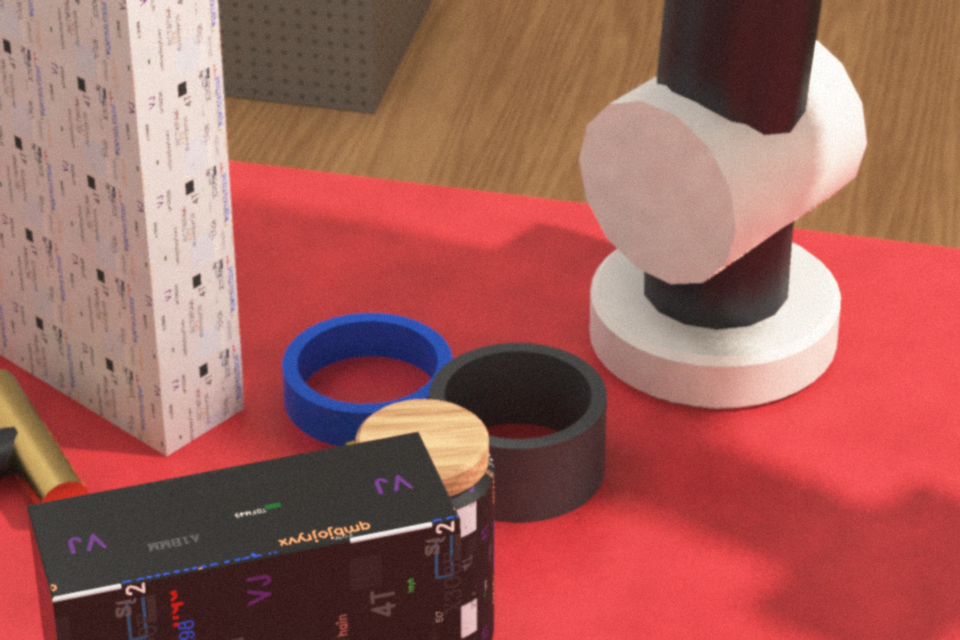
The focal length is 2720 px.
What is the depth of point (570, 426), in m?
1.377
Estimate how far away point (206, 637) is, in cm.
106.8
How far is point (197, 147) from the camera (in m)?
1.357
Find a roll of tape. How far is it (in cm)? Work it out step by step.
Location: (349, 344)
Edges: (286, 411), (429, 327)
Apparent span = √((429 - 286)² + (411 - 327)²) = 166 px
True span ≈ 9.5 cm
Depth = focal length × true span / apparent span = 2720 × 9.5 / 166 = 155.7 cm
